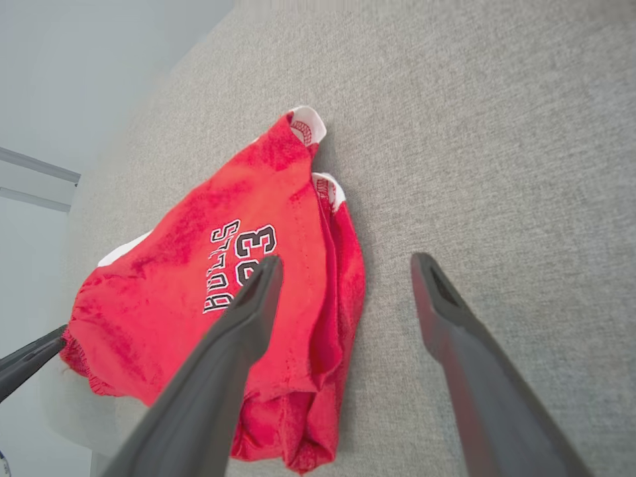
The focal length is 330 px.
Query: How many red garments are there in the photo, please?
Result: Just one.
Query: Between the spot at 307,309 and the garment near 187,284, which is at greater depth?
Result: The garment near 187,284
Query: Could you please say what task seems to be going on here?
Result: Folding or picking up clothing.
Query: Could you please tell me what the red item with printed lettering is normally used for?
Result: It is normally worn as clothing.
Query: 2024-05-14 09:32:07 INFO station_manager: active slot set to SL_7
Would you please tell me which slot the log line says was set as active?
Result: The active slot was set to SL_7.
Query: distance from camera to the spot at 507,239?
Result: ~12.0cm
